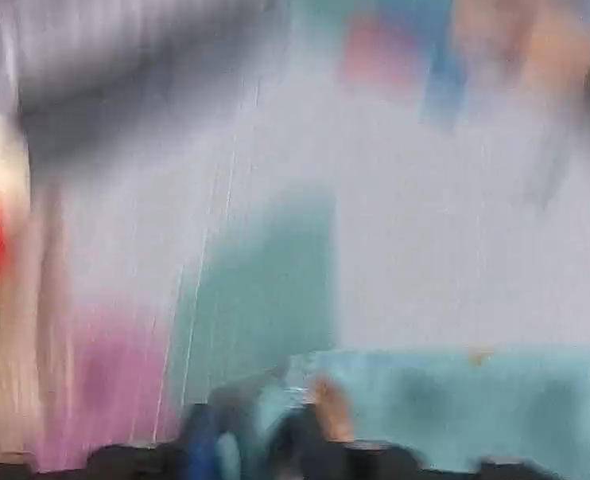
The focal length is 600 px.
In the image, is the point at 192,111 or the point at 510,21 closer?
the point at 192,111

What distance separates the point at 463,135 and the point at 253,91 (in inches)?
5.16

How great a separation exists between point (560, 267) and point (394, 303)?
0.078 m

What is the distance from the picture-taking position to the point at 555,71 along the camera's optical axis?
35.8 centimetres

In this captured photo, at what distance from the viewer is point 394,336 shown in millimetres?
229

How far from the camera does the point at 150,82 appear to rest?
11.94 inches

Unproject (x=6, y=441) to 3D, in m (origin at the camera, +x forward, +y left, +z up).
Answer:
(0.193, 0.107, -0.074)

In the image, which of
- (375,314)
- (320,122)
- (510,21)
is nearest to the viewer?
(375,314)

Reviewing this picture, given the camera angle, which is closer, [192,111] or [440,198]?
[440,198]

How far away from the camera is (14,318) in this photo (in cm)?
21.1

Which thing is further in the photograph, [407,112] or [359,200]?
[407,112]

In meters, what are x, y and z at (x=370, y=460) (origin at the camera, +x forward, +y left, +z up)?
(0.102, -0.014, -0.040)

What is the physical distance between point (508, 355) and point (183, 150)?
0.206 meters

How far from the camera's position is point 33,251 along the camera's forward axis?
0.226 meters

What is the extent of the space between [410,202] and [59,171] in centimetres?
18.4

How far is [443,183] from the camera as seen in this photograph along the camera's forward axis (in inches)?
11.35

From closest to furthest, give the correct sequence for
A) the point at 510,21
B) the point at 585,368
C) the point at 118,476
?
1. the point at 118,476
2. the point at 585,368
3. the point at 510,21

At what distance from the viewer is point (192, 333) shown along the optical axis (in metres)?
0.238

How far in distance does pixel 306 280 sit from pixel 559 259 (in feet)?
0.376

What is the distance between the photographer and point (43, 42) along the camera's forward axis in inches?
9.61

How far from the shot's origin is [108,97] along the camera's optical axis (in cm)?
29.3

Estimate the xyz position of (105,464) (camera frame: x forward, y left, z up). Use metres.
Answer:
(0.091, 0.032, -0.037)

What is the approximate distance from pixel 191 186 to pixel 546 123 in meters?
0.204
